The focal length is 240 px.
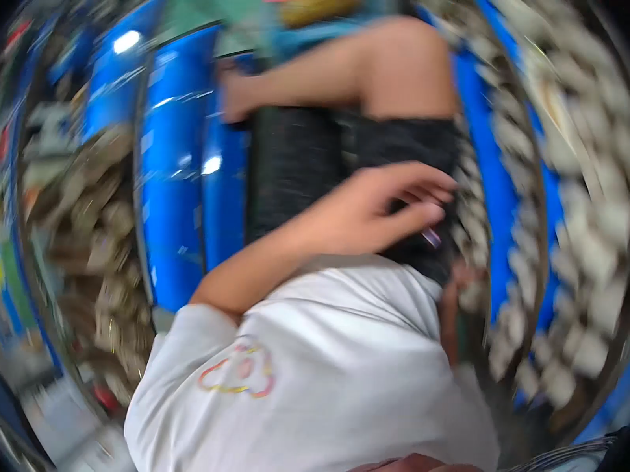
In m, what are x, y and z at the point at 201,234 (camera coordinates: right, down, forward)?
(-0.376, -0.007, 0.738)

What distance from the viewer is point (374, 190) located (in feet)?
0.72

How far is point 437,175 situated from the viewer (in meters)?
0.22

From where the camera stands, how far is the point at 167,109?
668 mm

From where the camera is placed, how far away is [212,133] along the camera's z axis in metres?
0.67

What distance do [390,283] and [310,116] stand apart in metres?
0.35

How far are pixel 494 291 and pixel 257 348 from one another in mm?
677

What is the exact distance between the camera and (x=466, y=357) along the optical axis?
93.6 cm

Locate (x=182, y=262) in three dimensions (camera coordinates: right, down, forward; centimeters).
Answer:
(-54.0, 10.7, 87.7)

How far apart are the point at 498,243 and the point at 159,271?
1.24 m

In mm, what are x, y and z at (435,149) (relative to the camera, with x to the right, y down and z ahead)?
(176, -126, 305)

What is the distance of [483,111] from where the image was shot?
1.457ft

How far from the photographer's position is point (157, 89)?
68.2 centimetres

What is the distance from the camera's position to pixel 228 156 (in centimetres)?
106.1

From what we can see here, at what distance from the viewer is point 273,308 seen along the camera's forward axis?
0.28 meters
